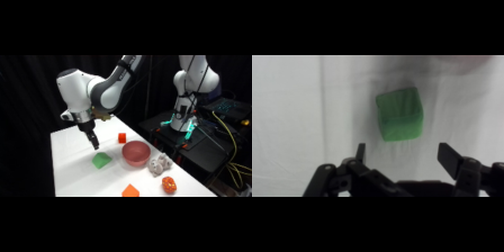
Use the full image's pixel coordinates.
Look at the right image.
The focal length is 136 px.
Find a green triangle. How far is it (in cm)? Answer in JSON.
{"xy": [400, 114], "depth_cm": 24.0}
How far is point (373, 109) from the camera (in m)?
0.28
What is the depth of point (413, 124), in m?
0.24
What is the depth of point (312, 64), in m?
0.27
